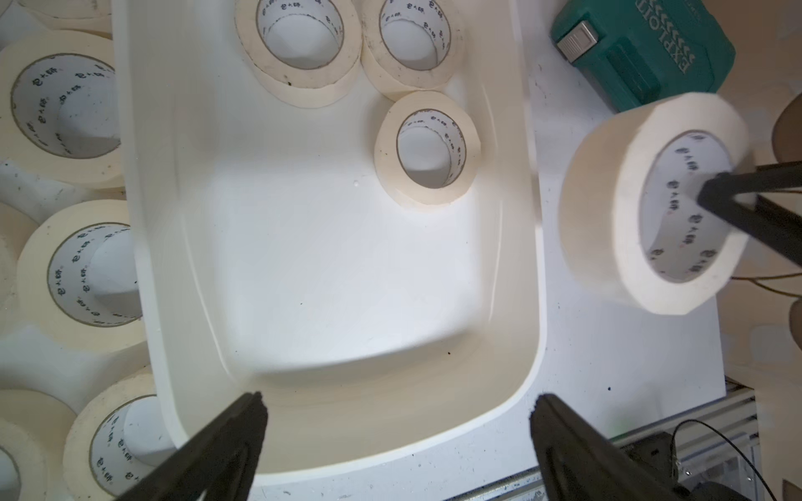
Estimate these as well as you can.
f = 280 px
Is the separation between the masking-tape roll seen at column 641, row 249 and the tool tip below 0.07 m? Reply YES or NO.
NO.
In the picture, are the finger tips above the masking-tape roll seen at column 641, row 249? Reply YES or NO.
NO.
